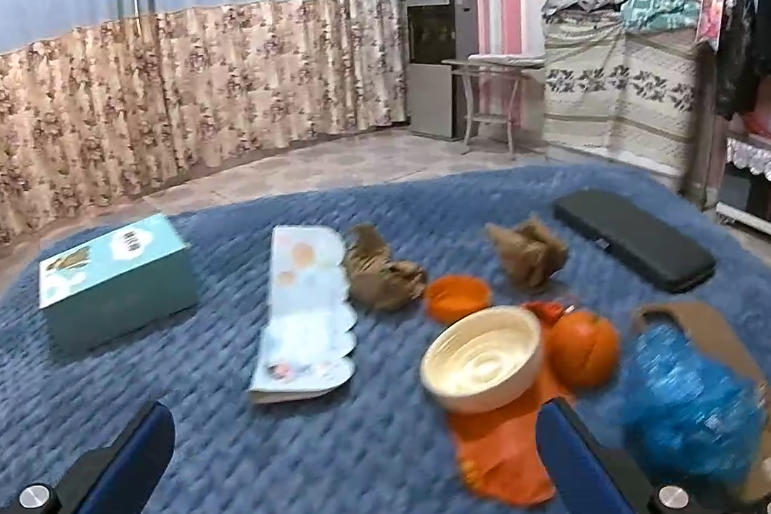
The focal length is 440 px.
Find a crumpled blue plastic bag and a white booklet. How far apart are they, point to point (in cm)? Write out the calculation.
Crumpled blue plastic bag: at (689, 405), depth ≈ 14.2 cm
White booklet: at (309, 318), depth ≈ 27.3 cm
Offset in the image plane ≈ 17.2 cm
Depth offset = 27.3 − 14.2 = 13.1 cm
Total distance = √(offset in the image plane² + depth offset²) = √(17.2² + 13.1²) = 21.6 cm
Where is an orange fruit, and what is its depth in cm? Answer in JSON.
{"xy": [585, 344], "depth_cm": 19.9}
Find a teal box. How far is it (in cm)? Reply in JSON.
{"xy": [117, 283], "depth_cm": 24.9}
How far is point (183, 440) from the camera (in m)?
0.193
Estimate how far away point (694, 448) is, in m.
0.132
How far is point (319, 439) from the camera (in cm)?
19.2
